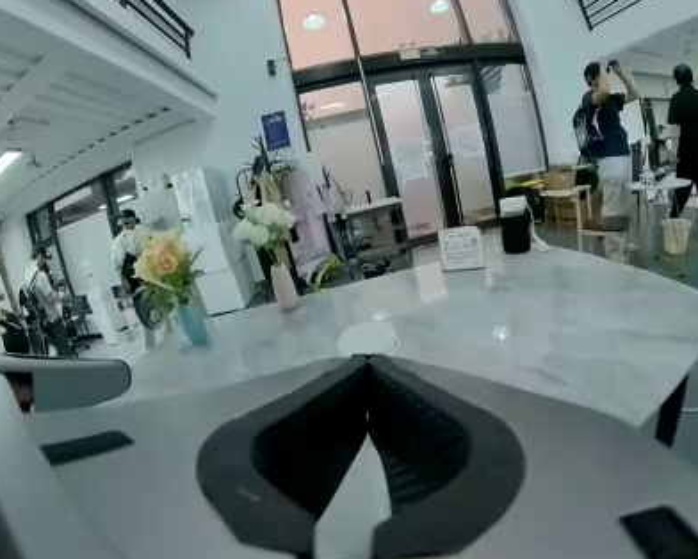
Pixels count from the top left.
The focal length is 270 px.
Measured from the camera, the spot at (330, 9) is 2.60 meters away.
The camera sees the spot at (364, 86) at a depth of 2.96 meters.
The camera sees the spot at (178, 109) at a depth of 2.37 meters.
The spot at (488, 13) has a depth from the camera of 2.56 meters.
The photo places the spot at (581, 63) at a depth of 2.42 meters.
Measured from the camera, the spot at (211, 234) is 2.77 meters away.
